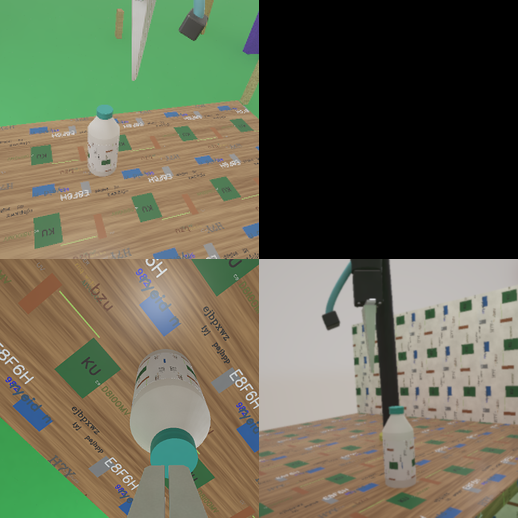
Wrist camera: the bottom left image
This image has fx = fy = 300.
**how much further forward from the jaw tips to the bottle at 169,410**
About 3.9 in, forward only.

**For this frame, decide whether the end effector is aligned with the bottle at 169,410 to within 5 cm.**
yes

